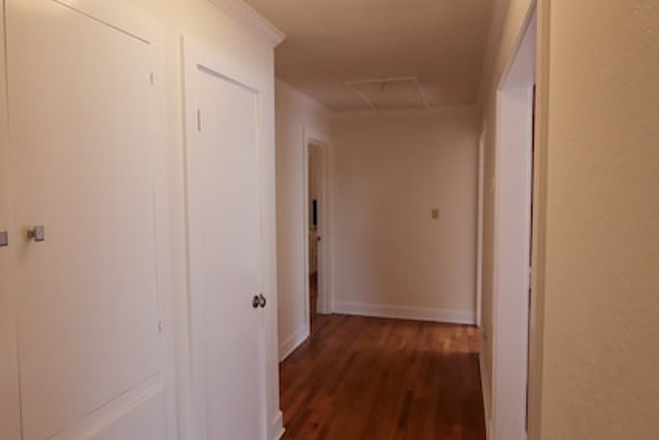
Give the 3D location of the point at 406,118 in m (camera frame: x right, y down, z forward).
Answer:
(0.87, -1.15, 5.06)

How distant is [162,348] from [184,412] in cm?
33

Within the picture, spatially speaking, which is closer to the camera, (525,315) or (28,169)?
(28,169)

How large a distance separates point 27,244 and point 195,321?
2.77ft

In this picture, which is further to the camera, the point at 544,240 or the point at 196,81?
the point at 196,81

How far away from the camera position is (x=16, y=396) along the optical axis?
43.1 inches

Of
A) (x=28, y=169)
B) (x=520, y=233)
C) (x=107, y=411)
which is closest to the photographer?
(x=28, y=169)

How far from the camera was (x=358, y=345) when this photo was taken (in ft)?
14.2

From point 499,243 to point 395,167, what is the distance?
2.81 m

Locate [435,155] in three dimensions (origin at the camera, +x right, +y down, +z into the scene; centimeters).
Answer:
(118, -72, 499)

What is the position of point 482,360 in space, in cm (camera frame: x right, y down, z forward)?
(119, 110, 355)

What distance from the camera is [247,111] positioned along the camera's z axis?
2.28m

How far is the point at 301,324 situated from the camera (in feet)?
14.6

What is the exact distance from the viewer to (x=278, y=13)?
226 cm

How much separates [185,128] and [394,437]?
7.02 feet

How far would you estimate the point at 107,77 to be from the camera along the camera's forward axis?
1361 millimetres

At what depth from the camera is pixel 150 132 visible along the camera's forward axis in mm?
1562

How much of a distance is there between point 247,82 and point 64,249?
4.37ft

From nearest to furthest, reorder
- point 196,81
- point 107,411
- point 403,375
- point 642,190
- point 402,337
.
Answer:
point 642,190 < point 107,411 < point 196,81 < point 403,375 < point 402,337

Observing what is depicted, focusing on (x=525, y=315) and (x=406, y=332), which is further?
(x=406, y=332)

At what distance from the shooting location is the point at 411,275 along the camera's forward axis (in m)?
5.17

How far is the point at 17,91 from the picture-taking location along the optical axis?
1080mm

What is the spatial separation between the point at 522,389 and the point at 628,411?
2.01 m
